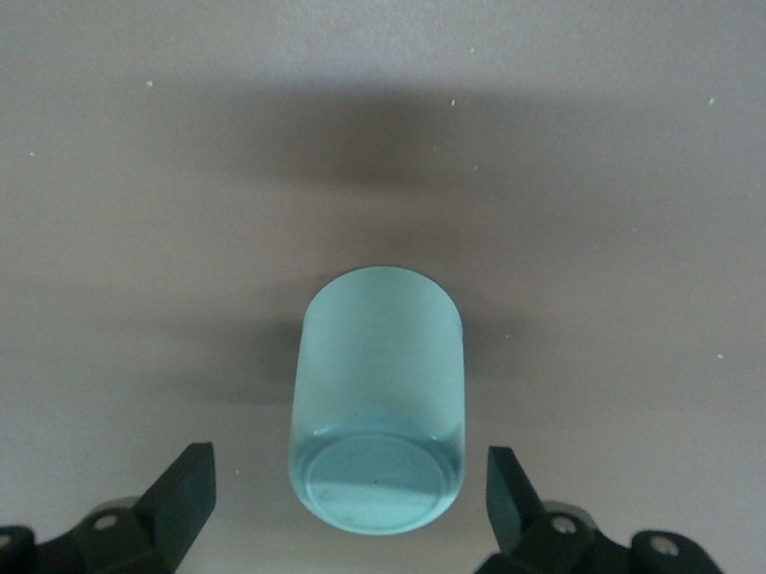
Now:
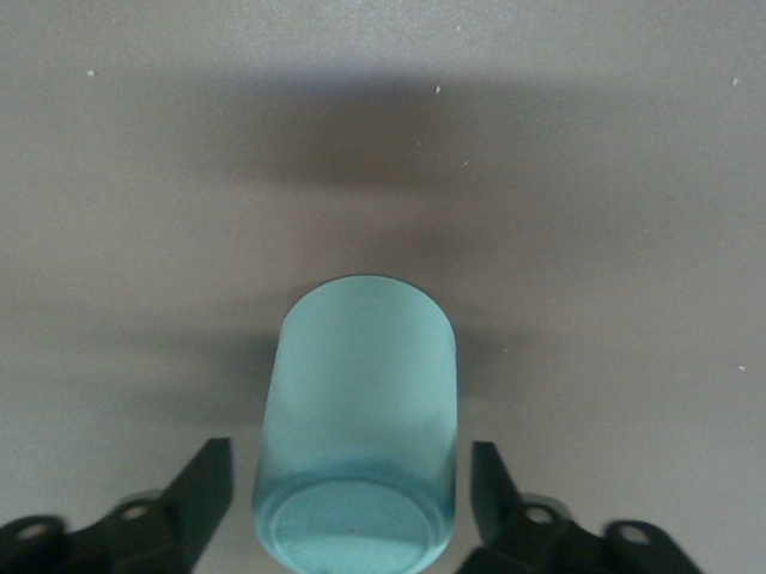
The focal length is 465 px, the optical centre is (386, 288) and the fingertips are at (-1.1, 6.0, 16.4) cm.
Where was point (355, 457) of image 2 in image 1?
[378, 417]
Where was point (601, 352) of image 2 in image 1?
[595, 339]
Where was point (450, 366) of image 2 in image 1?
[458, 348]
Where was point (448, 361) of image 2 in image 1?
[456, 344]
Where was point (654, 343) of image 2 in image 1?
[642, 332]
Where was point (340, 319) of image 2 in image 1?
[361, 304]
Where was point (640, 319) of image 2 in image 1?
[630, 310]
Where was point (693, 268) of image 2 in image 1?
[677, 264]
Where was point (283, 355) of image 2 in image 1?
[308, 337]
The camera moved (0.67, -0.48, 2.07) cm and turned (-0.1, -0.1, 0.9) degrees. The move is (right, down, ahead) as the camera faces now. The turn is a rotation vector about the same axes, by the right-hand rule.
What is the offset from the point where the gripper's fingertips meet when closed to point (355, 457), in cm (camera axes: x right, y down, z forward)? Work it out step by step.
Same point in image 1: (378, 417)
Lens distortion: small
With the camera's turn undone = (378, 417) rotated by (0.1, 0.1, -0.9) degrees = (381, 416)
Shift in y = 416 - 457 = -41 px
Pixels from centre = 416 - 288 = 128 px
Depth = (focal length · move down - pixels from centre · move ahead) / shift = (465 · (-0.48) - 128 · 2.07) / (-41) = (-223.2 - 264.96) / (-41) = -488.16 / (-41) = 11.9 cm
Right of the camera = (x - centre x) · depth / focal length = (355 - 386) · 11.9 / 465 = -0.8 cm
Down from the camera = (y - centre y) · depth / focal length = (457 - 288) · 11.9 / 465 = 4.3 cm
From the fingertips = (right, down, depth) - fingertips = (-0.8, 4.3, 11.9) - (-1.1, 6.0, 16.4) = (0.3, -1.7, -4.5) cm
Would the fingertips close on that exact spot? no
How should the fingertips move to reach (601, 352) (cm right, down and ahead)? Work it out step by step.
Same point in image 1: (595, 339)
Lens distortion: small
With the camera's turn undone = (595, 339) rotated by (0.1, 0.1, -0.9) degrees = (597, 335)
Shift in y = 335 - 352 = -17 px
Pixels from centre = 335 - 288 = 47 px
Depth = (focal length · move down - pixels from centre · move ahead) / shift = (465 · (-0.48) - 47 · 2.07) / (-17) = (-223.2 - 97.29) / (-17) = -320.49 / (-17) = 18.9 cm
Right of the camera = (x - centre x) · depth / focal length = (601 - 386) · 18.9 / 465 = 8.7 cm
Down from the camera = (y - centre y) · depth / focal length = (352 - 288) · 18.9 / 465 = 2.6 cm
From the fingertips = (right, down, depth) - fingertips = (8.7, 2.6, 18.9) - (-1.1, 6.0, 16.4) = (9.8, -3.4, 2.5) cm
Would the fingertips close on that exact spot? no
